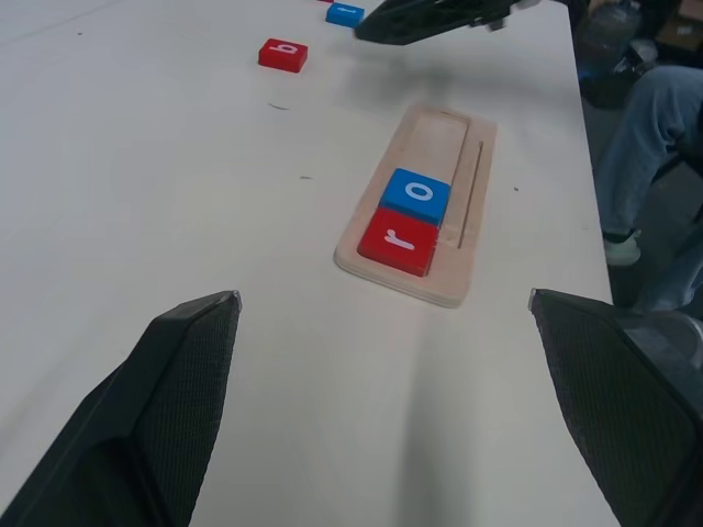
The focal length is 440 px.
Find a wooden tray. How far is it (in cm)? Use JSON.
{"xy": [445, 145], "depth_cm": 27.9}
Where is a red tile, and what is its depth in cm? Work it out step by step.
Position in the image: (399, 240)
Edges: (366, 229), (431, 253)
Size in pixels = √((431 - 366)² + (253 - 229)²) = 69 px
Actual size ≈ 3.2 cm
Distance = focal length × actual size / size in pixels = 440 × 3.2 / 69 = 20.4 cm
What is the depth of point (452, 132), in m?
0.292
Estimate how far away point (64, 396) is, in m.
0.143
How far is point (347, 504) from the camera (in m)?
0.134
